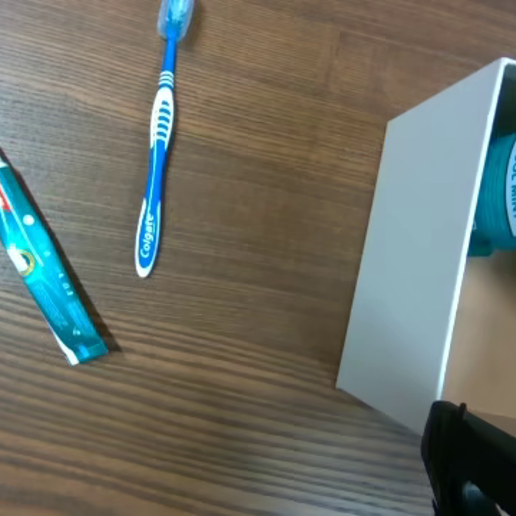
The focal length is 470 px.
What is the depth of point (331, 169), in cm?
31.2
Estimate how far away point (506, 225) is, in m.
0.25
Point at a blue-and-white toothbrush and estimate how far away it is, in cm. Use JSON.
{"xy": [162, 122], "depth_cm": 28.3}
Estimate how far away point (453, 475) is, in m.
0.08
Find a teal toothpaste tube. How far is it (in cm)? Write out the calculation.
Location: (25, 237)
Endpoints: (11, 259), (50, 239)
Size in pixels = sqrt((50 - 11)^2 + (259 - 239)^2) = 44 px
Actual size: about 2.4 cm
Distance from the camera = focal length * actual size / size in pixels = 470 * 2.4 / 44 = 25.6 cm
